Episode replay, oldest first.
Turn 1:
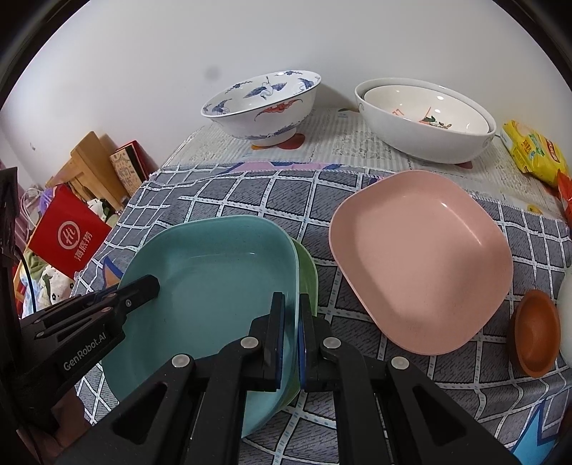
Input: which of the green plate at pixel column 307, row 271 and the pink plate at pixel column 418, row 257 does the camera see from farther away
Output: The pink plate, I'd say.
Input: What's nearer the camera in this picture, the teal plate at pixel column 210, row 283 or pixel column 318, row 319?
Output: Going with pixel column 318, row 319.
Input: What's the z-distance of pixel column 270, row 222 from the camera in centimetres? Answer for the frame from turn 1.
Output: 14.0 cm.
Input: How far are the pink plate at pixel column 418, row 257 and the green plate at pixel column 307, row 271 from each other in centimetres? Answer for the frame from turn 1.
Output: It comes to 9.4 cm.
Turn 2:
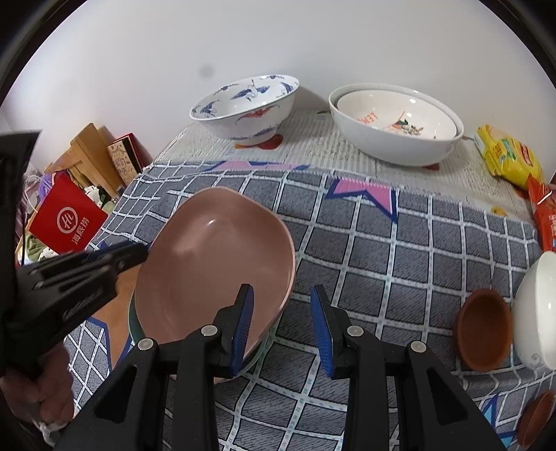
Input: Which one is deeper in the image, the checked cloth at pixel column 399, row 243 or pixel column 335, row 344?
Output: It would be the checked cloth at pixel column 399, row 243.
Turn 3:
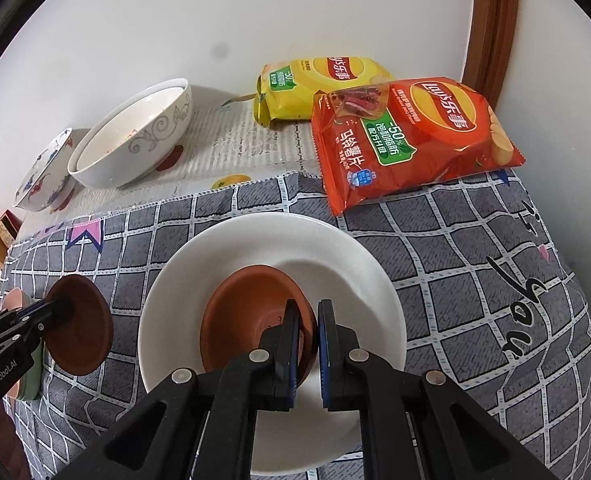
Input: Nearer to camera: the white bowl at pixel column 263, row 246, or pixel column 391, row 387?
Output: Pixel column 391, row 387 is the nearer one.
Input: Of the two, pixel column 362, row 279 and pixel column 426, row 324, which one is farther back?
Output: It would be pixel column 426, row 324.
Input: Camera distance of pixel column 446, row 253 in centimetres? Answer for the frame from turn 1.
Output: 15.1 cm, roughly.
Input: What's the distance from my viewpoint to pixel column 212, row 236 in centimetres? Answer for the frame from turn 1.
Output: The camera is 16.1 cm from pixel column 212, row 236.
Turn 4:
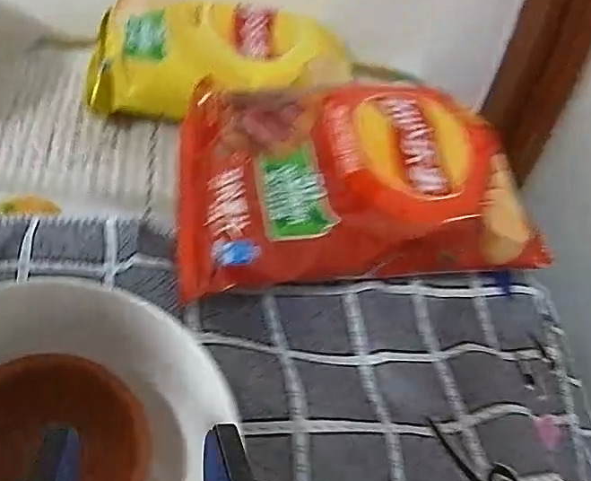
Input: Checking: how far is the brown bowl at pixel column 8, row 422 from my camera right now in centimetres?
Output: Roughly 16.7 cm.
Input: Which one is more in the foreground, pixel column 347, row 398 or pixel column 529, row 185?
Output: It's pixel column 347, row 398.
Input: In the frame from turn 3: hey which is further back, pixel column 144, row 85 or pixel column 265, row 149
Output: That would be pixel column 144, row 85.
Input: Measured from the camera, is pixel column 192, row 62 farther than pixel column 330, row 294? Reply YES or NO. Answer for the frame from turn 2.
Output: YES.
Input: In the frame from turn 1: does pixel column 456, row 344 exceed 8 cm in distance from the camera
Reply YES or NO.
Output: YES.
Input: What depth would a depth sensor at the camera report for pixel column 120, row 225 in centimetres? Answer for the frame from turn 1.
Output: Its depth is about 28.2 cm.
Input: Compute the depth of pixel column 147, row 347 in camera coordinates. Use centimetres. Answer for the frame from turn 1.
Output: Depth: 13.0 cm.
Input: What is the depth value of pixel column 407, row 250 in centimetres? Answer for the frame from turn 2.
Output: The camera is 18.2 cm from pixel column 407, row 250.
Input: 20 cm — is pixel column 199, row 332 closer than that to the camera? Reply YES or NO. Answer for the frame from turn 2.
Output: YES.
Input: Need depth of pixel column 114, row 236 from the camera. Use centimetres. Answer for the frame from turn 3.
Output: I'd estimate 21.3 cm.
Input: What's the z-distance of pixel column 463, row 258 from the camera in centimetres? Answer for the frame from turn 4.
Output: It's 27.9 cm away.
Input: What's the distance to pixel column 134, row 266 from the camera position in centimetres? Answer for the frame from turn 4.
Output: Estimated at 24.8 cm.
